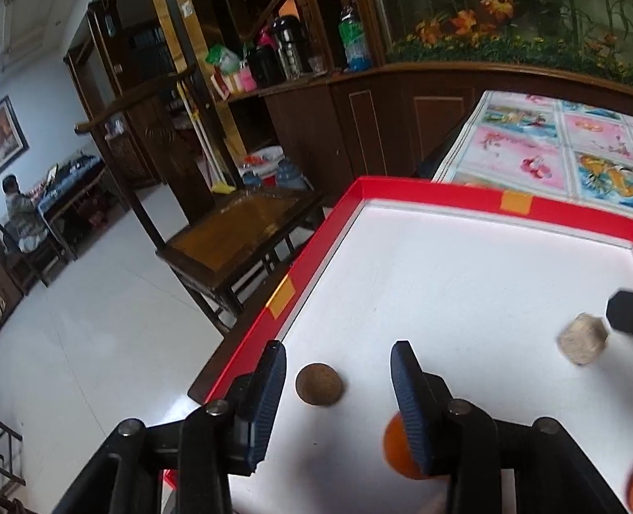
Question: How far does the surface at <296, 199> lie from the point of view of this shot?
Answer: 0.909 m

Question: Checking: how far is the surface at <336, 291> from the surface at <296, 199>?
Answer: 0.736 m

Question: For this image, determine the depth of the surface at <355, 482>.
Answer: 0.113 m

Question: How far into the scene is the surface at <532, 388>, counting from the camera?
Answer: 0.120 m

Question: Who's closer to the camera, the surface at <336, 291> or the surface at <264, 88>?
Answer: the surface at <336, 291>

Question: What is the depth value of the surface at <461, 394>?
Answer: 0.131 m

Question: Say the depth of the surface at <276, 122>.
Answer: 1.518 m

